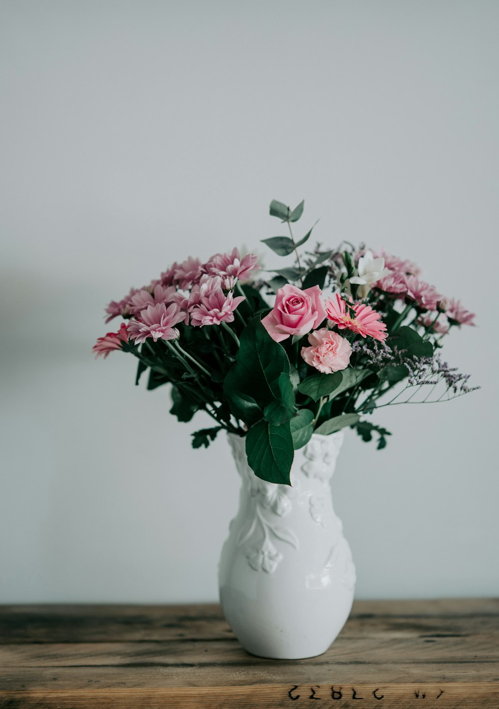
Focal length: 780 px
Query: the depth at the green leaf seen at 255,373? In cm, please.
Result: roughly 68.8 centimetres
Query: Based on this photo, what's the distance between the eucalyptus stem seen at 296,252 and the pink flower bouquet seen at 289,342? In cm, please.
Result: roughly 8.7 centimetres
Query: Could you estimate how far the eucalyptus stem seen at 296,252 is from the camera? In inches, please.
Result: roughly 29.2 inches
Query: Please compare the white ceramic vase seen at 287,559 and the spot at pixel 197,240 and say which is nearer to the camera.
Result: the white ceramic vase seen at 287,559
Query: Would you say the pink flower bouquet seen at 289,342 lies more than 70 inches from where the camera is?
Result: no
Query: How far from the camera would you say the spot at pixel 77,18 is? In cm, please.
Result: roughly 94.9 centimetres
